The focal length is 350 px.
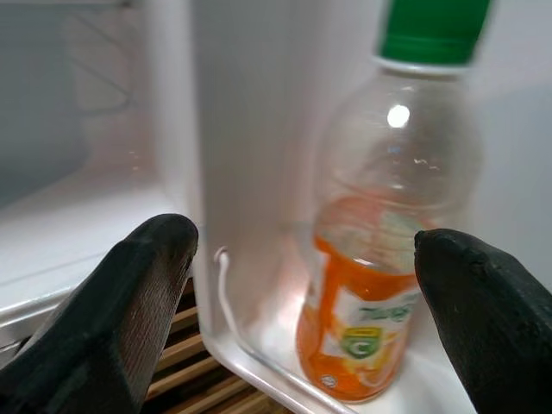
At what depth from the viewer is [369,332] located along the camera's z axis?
0.152 m

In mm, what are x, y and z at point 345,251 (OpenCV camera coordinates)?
(27, 19, 136)

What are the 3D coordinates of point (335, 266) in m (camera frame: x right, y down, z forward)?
(0.024, 0.026, 0.142)

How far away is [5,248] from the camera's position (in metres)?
0.302

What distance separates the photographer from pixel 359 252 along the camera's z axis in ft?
0.434

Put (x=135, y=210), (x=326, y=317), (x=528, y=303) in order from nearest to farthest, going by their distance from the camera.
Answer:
(x=528, y=303)
(x=326, y=317)
(x=135, y=210)

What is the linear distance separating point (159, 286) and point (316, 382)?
0.138 metres

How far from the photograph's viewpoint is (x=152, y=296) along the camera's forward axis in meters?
0.071

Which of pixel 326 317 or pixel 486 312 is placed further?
pixel 326 317

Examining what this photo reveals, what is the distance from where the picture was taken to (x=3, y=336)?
10.06 inches

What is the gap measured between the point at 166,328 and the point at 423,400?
0.166m

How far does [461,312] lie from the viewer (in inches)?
2.99

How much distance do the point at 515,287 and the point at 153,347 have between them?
7.3 cm

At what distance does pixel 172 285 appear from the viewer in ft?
0.278

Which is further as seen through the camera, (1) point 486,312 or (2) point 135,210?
(2) point 135,210

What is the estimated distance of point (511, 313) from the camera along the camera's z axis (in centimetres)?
6.2

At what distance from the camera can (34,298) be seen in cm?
26.3

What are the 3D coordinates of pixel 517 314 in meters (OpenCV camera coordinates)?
(0.042, 0.020, 0.061)

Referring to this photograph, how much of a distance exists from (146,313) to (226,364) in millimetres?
142

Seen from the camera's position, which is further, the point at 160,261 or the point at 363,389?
the point at 363,389

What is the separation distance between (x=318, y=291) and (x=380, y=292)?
32 mm

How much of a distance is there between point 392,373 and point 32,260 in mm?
294

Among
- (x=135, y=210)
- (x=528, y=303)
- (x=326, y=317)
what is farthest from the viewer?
(x=135, y=210)
